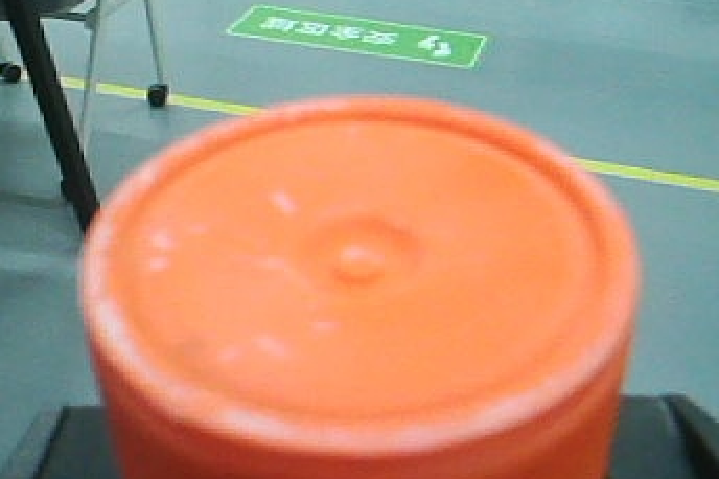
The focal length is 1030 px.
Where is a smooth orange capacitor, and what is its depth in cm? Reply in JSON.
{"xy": [364, 327], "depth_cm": 7.5}
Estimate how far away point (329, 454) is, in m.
0.066
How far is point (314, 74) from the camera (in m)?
2.774
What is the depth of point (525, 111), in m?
2.608
